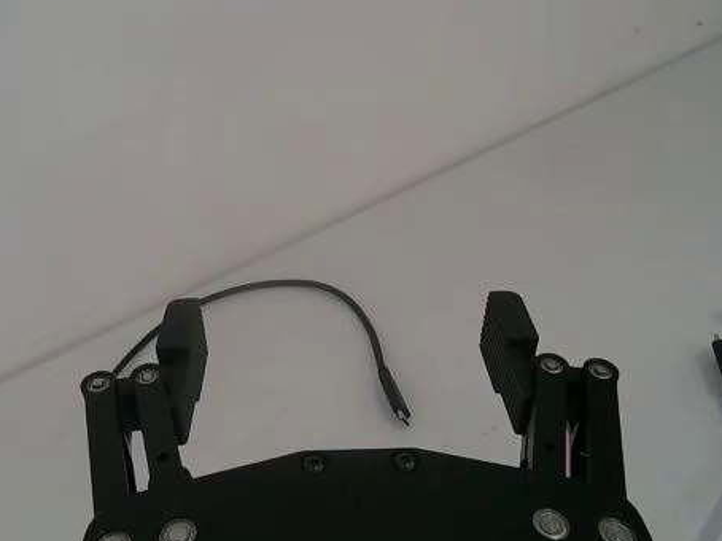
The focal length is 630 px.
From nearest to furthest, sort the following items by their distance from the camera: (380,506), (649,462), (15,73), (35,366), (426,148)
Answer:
(380,506) < (649,462) < (15,73) < (35,366) < (426,148)

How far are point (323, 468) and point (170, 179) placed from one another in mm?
349

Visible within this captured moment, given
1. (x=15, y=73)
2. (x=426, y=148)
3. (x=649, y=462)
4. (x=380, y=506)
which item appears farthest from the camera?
(x=426, y=148)

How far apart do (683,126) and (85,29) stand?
18.73 inches

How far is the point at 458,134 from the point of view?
22.47 inches

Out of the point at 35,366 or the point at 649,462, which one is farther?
the point at 35,366

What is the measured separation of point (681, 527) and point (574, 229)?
9.51 inches

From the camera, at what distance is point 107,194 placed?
40.0 cm

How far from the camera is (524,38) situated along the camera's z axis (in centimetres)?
58.0

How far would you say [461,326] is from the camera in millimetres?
392

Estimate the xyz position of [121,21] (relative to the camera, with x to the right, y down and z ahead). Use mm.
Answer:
(-145, -150, 371)

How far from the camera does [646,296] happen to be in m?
0.373

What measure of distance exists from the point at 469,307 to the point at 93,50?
0.922 ft

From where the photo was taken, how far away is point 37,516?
0.335m

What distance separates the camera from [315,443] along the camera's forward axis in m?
0.342

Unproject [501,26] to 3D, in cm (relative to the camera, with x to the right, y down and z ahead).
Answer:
(12.3, -21.4, 55.8)

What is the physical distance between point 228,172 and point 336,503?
370 mm

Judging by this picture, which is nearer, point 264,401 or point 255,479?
point 255,479

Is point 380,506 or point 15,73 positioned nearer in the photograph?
point 380,506

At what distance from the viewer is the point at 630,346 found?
342mm

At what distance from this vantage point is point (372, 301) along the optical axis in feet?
1.440

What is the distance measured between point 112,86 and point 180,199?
87mm

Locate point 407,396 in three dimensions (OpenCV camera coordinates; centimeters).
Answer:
(2.6, 7.1, 35.3)
